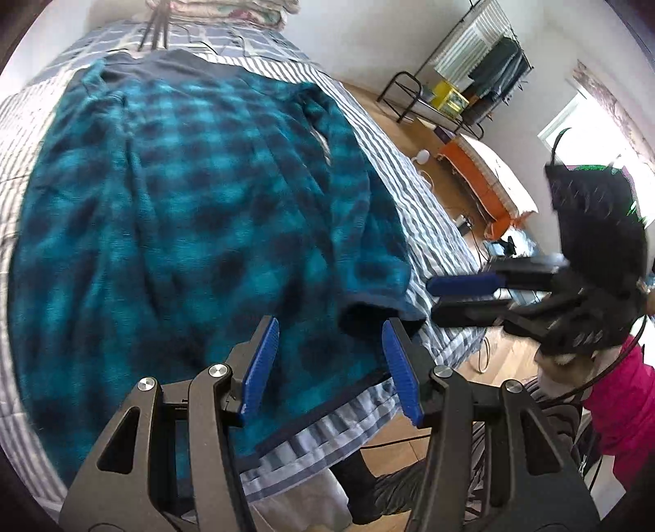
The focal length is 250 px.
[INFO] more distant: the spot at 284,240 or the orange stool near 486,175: orange stool near 486,175
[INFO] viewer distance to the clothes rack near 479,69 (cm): 148
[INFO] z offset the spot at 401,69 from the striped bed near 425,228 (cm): 129
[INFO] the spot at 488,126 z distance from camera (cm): 241
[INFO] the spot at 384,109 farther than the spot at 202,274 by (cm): 162
